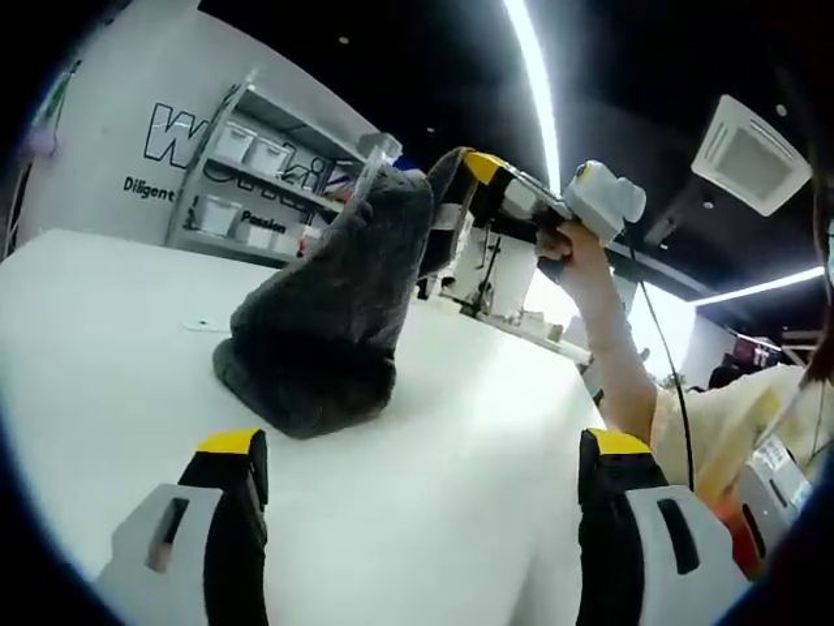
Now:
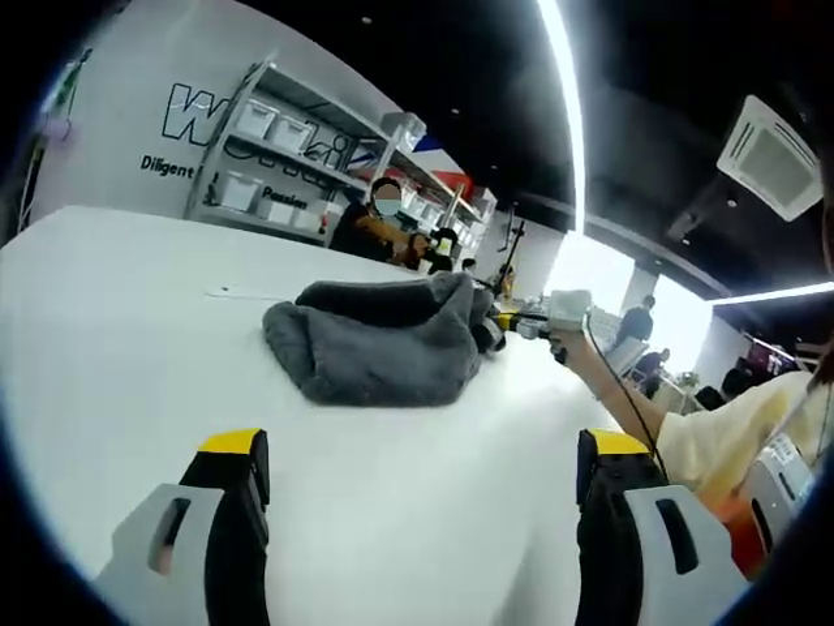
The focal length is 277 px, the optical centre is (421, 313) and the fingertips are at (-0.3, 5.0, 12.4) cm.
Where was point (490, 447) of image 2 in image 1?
[483, 455]
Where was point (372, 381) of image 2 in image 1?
[340, 402]
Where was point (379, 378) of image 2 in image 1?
[348, 400]
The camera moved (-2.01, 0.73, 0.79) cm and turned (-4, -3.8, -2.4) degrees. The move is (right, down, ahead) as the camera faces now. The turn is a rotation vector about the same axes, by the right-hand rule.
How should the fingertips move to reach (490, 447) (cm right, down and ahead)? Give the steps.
In image 1: (483, 455)
Lens distortion: too large to triangulate
Estimated depth ≈ 22.6 cm
Right of the camera ≈ 6.3 cm
Down from the camera ≈ 12.3 cm
From the fingertips = (right, down, depth) - fingertips = (6.3, 12.3, 22.6) - (-0.3, 5.0, 12.4) = (6.6, 7.3, 10.2) cm
Would closing now pinch that exact spot? no
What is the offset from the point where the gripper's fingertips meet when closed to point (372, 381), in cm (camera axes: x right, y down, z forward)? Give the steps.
In image 1: (340, 402)
Lens distortion: too large to triangulate
Estimated depth ≈ 22.5 cm
Right of the camera ≈ -4.2 cm
Down from the camera ≈ 5.7 cm
From the fingertips = (right, down, depth) - fingertips = (-4.2, 5.7, 22.5) - (-0.3, 5.0, 12.4) = (-3.9, 0.7, 10.1) cm
Would closing now pinch that exact spot? no
